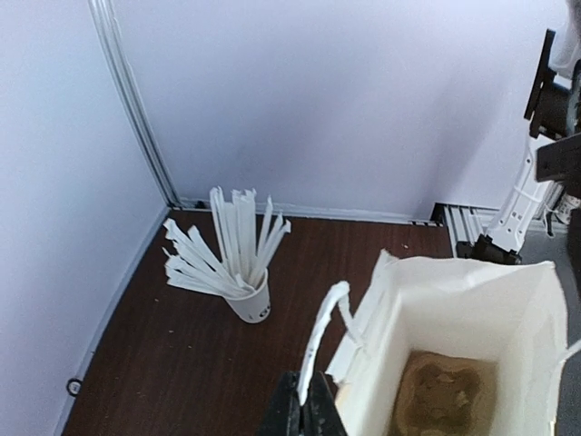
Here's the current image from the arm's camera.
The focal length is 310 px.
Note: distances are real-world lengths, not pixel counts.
Q1. Give an estimate of the distance between the point at x=489, y=249 and the point at x=140, y=68. Answer in a sentence.
A1. A string stretched from the point at x=489, y=249 to the point at x=140, y=68 would measure 77.7 centimetres.

Q2. Give an estimate of the distance between the point at x=302, y=399 and the point at x=406, y=174. Answer in a sentence.
A2. A string stretched from the point at x=302, y=399 to the point at x=406, y=174 would measure 64.3 centimetres.

Q3. Give an estimate of the distance between the point at x=239, y=381 and the point at x=450, y=90. Answer in a sentence.
A3. A string stretched from the point at x=239, y=381 to the point at x=450, y=90 would measure 64.7 centimetres.

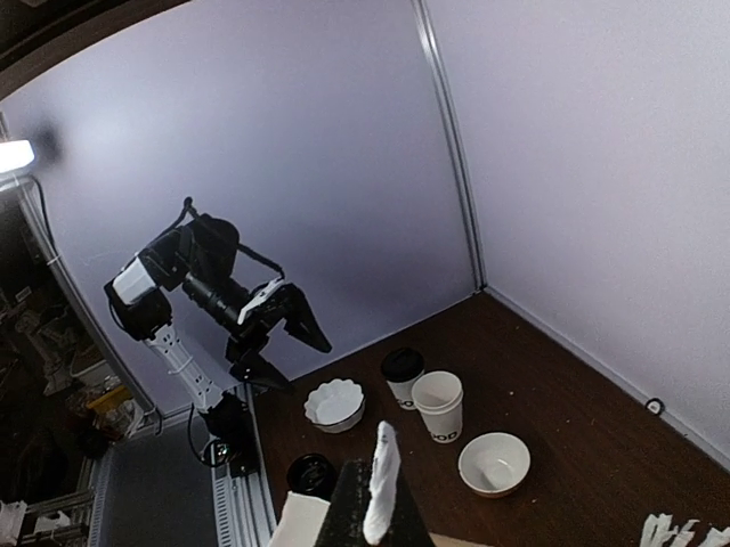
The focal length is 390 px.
Q4. Give an estimate of the distance between the point at x=267, y=409 and the point at x=170, y=120. Answer in a sentence.
A4. A string stretched from the point at x=267, y=409 to the point at x=170, y=120 would measure 70.4 centimetres.

Q5. Give an estimate of the distance between the point at x=584, y=266 and the point at x=496, y=296. Answer in a sentence.
A5. A string stretched from the point at x=584, y=266 to the point at x=496, y=296 would measure 36.9 centimetres.

Q6. Give an estimate of the distance between the point at x=342, y=300 and the point at x=173, y=480. Answer in a sentence.
A6. A string stretched from the point at x=342, y=300 to the point at x=173, y=480 would measure 62.4 centimetres.

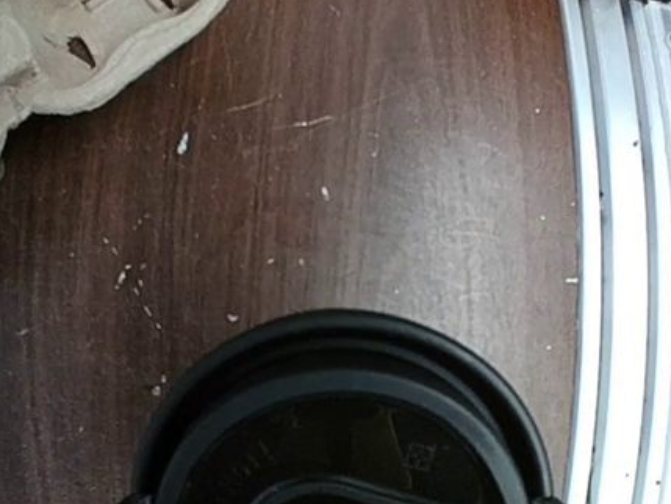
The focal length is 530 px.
Q7. Give an estimate of the distance between the point at x=318, y=122 and the point at x=565, y=442. Answer in a sentence.
A7. A string stretched from the point at x=318, y=122 to the point at x=565, y=442 would measure 18.4 centimetres.

Q8. Give an estimate of the distance between the point at x=152, y=399 and the point at x=279, y=2. Answer in a sentence.
A8. A string stretched from the point at x=152, y=399 to the point at x=279, y=2 would measure 18.7 centimetres.

Q9. Give an estimate of the distance between the point at x=202, y=230 and the point at x=205, y=118. Answer in a sentence.
A9. A string stretched from the point at x=202, y=230 to the point at x=205, y=118 would measure 4.9 centimetres.

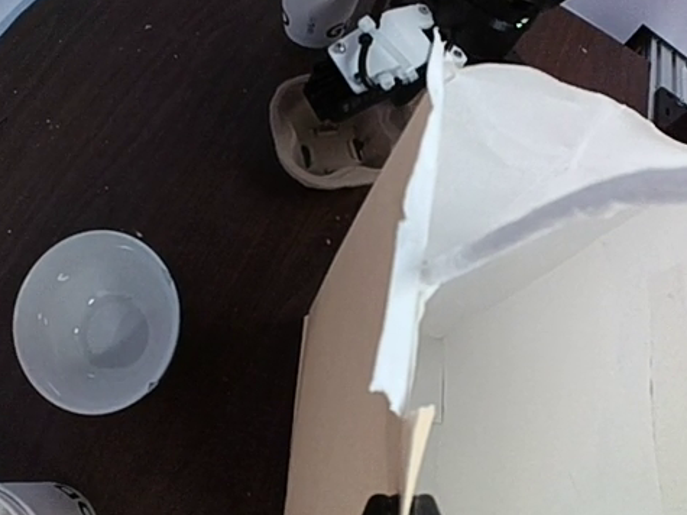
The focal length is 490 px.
Q10. Give an estimate of the distance between the point at x=136, y=13 and the point at x=42, y=115. Answer in a sentence.
A10. A string stretched from the point at x=136, y=13 to the point at x=42, y=115 would measure 14.4 centimetres.

Q11. Give an estimate of the distance between the point at x=36, y=420 and the point at x=70, y=285. Answer in a sentence.
A11. A string stretched from the point at x=36, y=420 to the point at x=70, y=285 would measure 10.9 centimetres.

Q12. Give an estimate of the distance between the point at x=123, y=402 and the point at x=103, y=373. Answer in a sentence.
A12. A string stretched from the point at x=123, y=402 to the point at x=103, y=373 would measure 5.7 centimetres.

